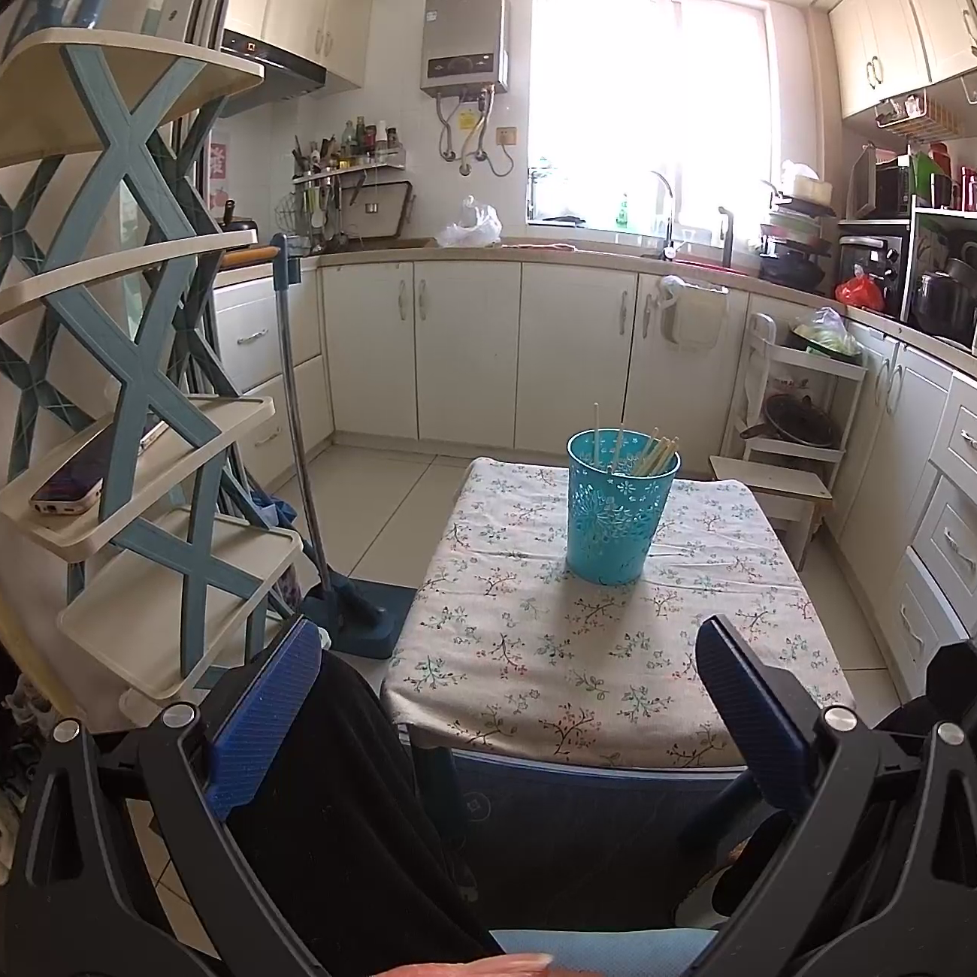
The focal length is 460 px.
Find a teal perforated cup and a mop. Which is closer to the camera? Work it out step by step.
Teal perforated cup: pixel (621, 513), depth ≈ 49.1 cm
Mop: pixel (313, 531), depth ≈ 78.0 cm
Comparison: 49.1 < 78.0
Answer: teal perforated cup
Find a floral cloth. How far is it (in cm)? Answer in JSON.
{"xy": [508, 662], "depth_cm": 43.9}
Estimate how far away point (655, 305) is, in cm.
131.6
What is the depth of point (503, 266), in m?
1.361
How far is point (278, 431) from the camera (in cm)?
143.4
